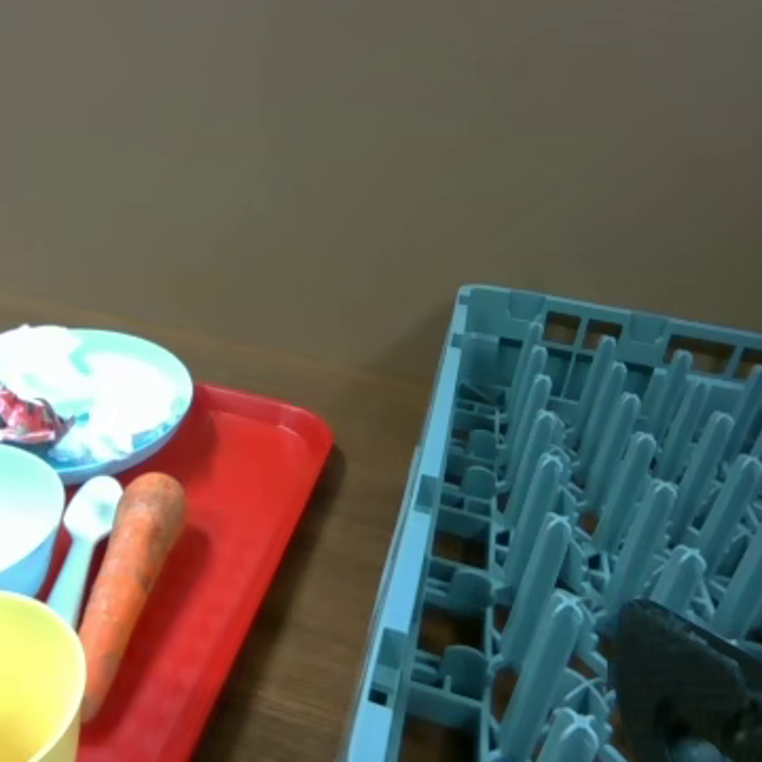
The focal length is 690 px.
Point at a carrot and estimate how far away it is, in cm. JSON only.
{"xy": [149, 521], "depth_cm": 35.0}
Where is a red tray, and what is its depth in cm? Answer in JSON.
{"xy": [246, 451], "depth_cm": 48.3}
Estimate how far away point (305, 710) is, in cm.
30.1
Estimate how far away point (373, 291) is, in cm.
60.7
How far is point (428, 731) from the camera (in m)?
0.29
